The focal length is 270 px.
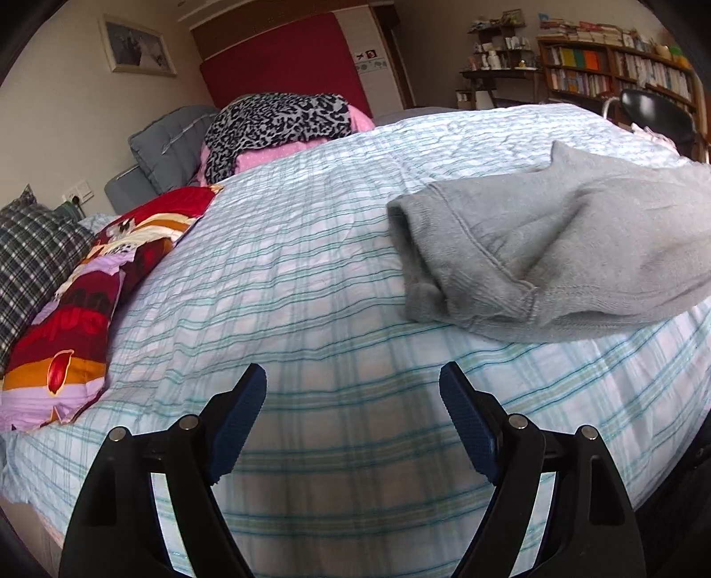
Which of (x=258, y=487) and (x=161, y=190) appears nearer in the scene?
(x=258, y=487)

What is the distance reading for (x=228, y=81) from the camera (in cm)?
234.5

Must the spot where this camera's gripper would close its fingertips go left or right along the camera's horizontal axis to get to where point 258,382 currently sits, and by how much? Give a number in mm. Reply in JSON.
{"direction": "left", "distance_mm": 37}

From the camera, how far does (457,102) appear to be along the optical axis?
117.70 inches

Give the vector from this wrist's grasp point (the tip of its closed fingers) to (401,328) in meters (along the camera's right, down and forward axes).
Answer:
(0.030, -0.013, 0.031)

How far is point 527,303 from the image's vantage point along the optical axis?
0.116 meters

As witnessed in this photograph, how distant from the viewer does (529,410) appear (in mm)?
100

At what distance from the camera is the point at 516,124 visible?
49.8 centimetres

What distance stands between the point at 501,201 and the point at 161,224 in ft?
1.793

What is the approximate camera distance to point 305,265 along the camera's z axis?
25.6cm

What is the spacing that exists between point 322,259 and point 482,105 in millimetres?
3682

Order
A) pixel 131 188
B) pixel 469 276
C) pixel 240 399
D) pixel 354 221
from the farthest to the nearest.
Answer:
pixel 131 188, pixel 354 221, pixel 469 276, pixel 240 399

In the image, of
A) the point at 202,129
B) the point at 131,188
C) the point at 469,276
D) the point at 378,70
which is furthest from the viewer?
the point at 378,70

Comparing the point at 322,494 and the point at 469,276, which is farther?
the point at 469,276

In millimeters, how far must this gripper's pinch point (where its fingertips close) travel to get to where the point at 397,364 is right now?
28

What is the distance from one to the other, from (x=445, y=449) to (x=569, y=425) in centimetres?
6.3

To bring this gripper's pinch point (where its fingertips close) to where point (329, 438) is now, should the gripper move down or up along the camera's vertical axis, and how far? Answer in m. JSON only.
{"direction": "down", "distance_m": 0.035}

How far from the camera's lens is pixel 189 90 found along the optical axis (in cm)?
180.9

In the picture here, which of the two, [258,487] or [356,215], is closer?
[258,487]

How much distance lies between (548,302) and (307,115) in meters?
1.045

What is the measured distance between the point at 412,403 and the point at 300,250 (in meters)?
0.205

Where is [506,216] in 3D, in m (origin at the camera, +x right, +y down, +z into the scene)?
(0.133, -0.066, 0.201)

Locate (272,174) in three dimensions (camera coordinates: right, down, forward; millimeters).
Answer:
(-184, -276, 575)

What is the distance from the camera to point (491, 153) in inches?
15.34

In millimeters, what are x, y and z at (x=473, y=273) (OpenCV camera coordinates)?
(72, -11, 150)

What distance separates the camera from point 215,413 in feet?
0.237

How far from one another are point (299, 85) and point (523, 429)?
11.912ft
